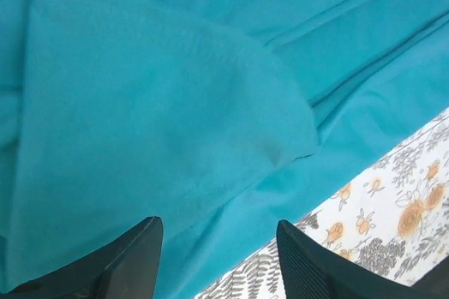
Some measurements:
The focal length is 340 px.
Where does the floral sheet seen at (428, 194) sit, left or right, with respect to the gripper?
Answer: right
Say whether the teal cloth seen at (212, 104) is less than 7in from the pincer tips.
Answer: yes
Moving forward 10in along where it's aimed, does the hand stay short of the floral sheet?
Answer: no
